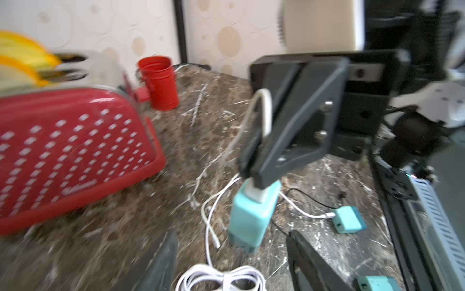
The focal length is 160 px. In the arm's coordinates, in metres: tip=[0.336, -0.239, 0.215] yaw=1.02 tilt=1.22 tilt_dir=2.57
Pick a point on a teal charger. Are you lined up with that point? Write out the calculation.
Teal charger: at (249, 222)
Where the gripper would land if lowered straight down: (224, 279)
Offset right in the picture ≈ 0.012 m
Offset up in the picture ≈ 0.010 m
Picture right, in the arm's axes = (cos(yaw), sin(yaw)) = (cos(1.02), sin(1.02)) = (0.523, 0.852)
Picture up, in the arm's axes = (-sin(yaw), cos(yaw)) = (-0.852, 0.523)
Move = offset right * picture right + offset up * picture up = 0.012 * (0.523, 0.852) + 0.010 * (-0.852, 0.523) = (-0.002, 0.015) m
Goal = tip + move = (0.336, -0.239) + (-0.002, 0.015) = (0.334, -0.224) m
Distance to move = sqrt((-0.002)^2 + 0.015^2) = 0.015 m
Lined up (within 0.02 m)? 0.015 < 0.02, so yes
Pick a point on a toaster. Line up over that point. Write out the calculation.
Toaster: at (75, 150)
Where the gripper would land if lowered straight down: (224, 279)
Offset right in the picture ≈ -0.219 m
Offset up in the picture ≈ 0.126 m
Picture right, in the arm's axes = (cos(yaw), sin(yaw)) = (cos(1.02), sin(1.02)) = (0.523, 0.852)
Picture up, in the arm's axes = (-sin(yaw), cos(yaw)) = (-0.852, 0.523)
Move = offset right * picture right + offset up * picture up = -0.219 * (0.523, 0.852) + 0.126 * (-0.852, 0.523) = (-0.222, -0.121) m
Goal = tip + move = (0.336, -0.239) + (-0.222, -0.121) = (0.114, -0.360) m
Distance to move = sqrt((-0.222)^2 + (-0.121)^2) = 0.253 m
Lined up already (within 0.02 m)? 0.253 >= 0.02, so no
